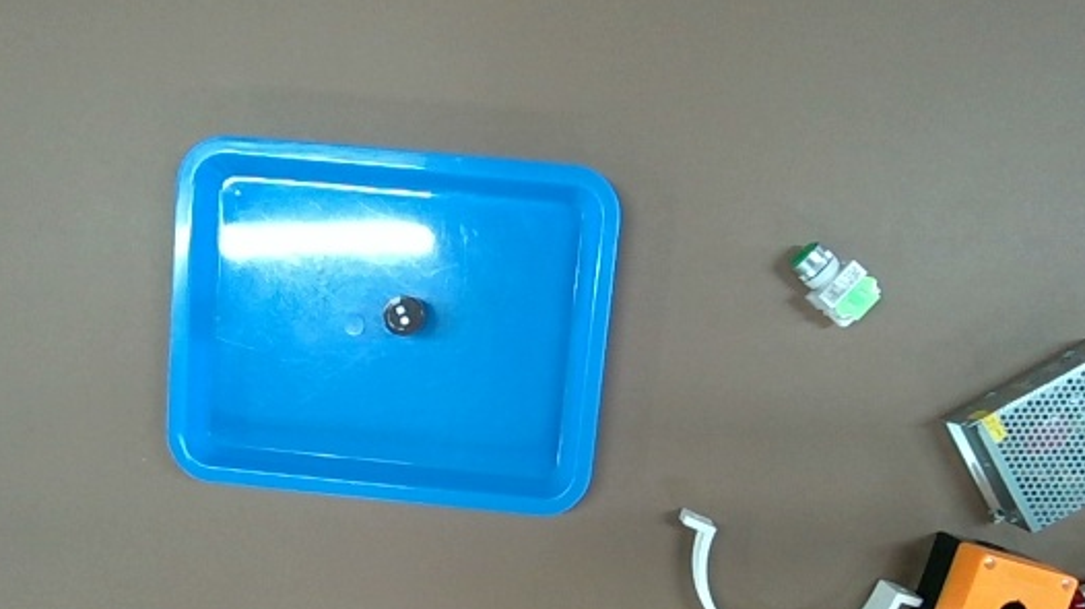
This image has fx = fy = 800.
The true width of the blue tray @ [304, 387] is 33 centimeters.
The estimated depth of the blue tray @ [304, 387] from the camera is 64 centimeters.
